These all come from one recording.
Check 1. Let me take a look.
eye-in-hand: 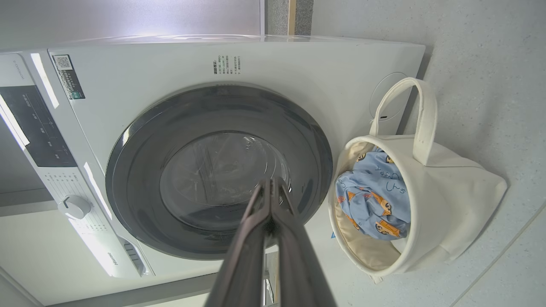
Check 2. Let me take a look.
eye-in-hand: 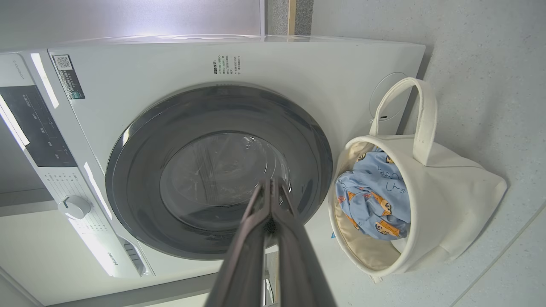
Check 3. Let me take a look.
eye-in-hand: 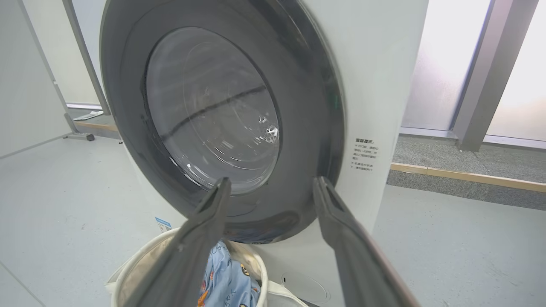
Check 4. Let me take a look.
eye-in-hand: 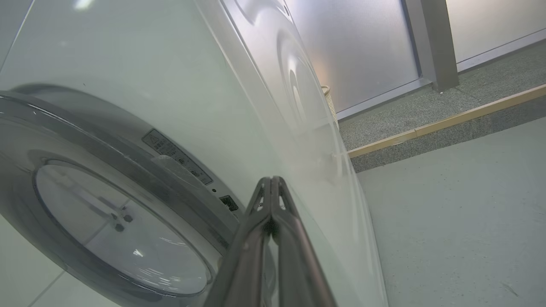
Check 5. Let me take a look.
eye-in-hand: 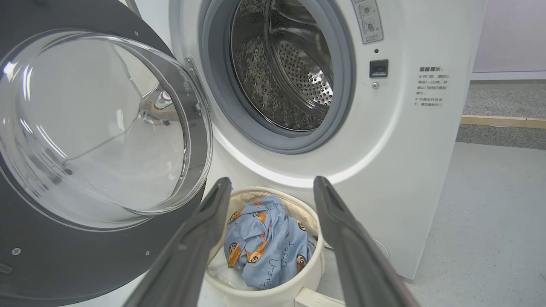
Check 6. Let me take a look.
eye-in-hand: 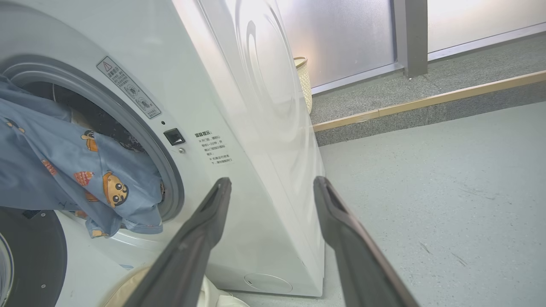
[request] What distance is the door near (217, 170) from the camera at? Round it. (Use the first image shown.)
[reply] From where the picture was taken, the door near (217, 170) is about 47 cm away.
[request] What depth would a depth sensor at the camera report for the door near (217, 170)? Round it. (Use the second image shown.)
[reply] Seen from the camera, the door near (217, 170) lies at a depth of 47 cm.
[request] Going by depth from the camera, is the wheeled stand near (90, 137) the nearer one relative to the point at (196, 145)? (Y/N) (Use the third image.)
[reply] N
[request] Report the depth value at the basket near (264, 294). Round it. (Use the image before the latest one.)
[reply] The distance between the lens and the basket near (264, 294) is 30 cm.
